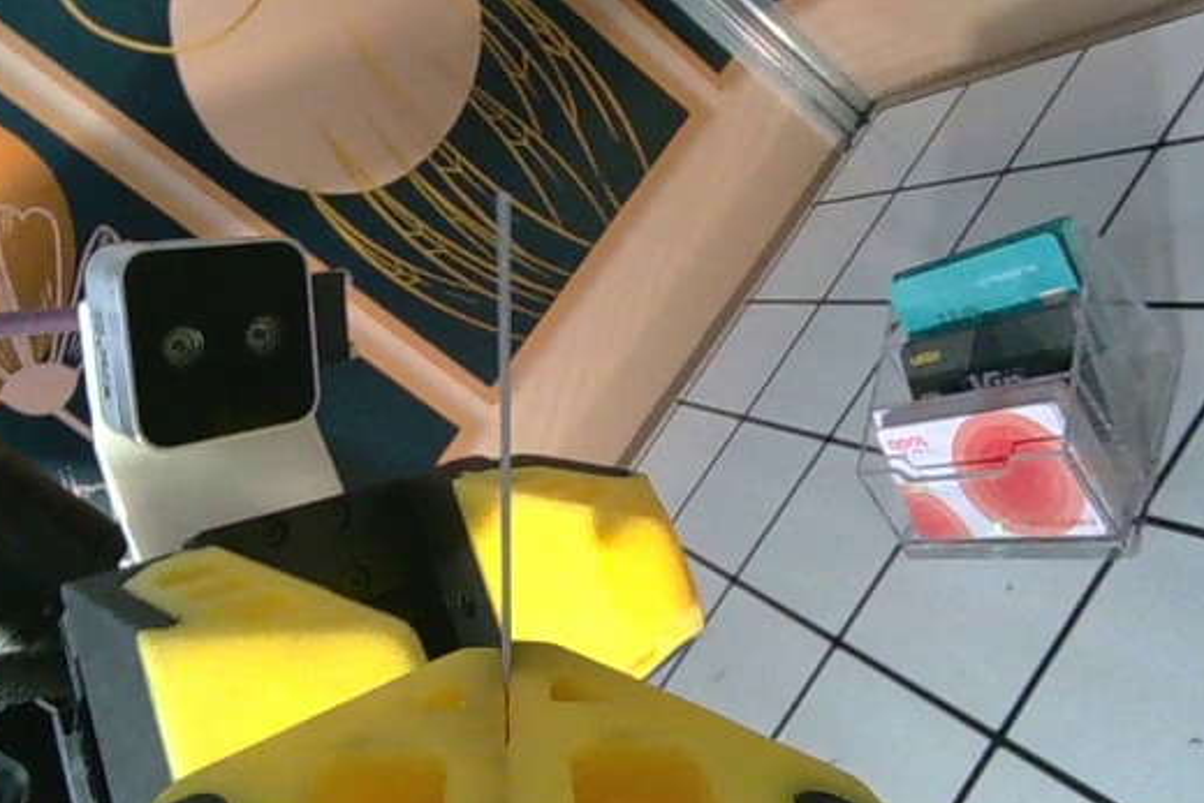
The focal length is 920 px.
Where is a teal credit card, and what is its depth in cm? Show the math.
Pixel: (1022, 269)
Opposite edges: (897, 313), (1077, 252)
Size in the image = √((1077 - 897)² + (313 - 252)²) = 190 px
Physical size ≈ 8.5 cm
Distance = focal length · physical size / size in the image = 920 · 8.5 / 190 = 41.2 cm
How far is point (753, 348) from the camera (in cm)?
68.8
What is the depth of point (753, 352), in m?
0.683
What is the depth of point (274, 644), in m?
0.118
